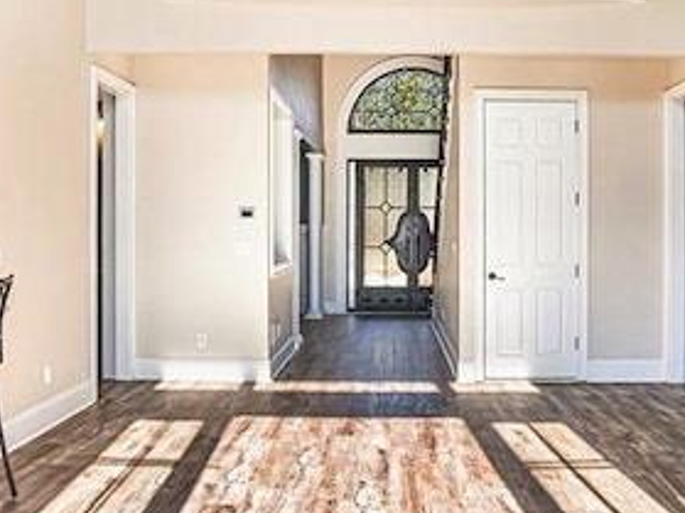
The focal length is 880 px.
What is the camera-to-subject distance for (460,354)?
24.3ft

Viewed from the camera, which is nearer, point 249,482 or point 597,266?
point 249,482

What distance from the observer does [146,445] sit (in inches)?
212

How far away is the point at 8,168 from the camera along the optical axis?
17.1 feet

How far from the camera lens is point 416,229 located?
12989 millimetres

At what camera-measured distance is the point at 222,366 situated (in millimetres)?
7453

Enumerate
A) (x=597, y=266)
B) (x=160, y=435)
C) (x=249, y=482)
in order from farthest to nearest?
(x=597, y=266), (x=160, y=435), (x=249, y=482)

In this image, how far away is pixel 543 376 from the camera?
7219 mm

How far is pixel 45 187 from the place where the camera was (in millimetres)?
5734

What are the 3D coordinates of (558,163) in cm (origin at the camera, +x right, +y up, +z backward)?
(179, 77, -712)

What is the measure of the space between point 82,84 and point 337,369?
134 inches

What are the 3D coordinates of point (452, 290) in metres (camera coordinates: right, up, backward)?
(1.06, -0.32, -8.36)

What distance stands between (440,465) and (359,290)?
27.1ft

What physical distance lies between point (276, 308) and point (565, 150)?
117 inches

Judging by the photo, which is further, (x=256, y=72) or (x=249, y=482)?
(x=256, y=72)

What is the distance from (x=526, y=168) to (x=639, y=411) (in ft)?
7.13

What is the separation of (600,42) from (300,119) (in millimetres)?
4891

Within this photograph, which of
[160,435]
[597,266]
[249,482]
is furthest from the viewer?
[597,266]

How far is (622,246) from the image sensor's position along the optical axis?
707 centimetres

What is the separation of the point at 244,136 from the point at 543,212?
2.55 metres

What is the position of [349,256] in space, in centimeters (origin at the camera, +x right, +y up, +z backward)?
(13, 1, -1310)

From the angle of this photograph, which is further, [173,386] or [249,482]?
[173,386]

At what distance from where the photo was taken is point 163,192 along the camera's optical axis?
24.3 feet
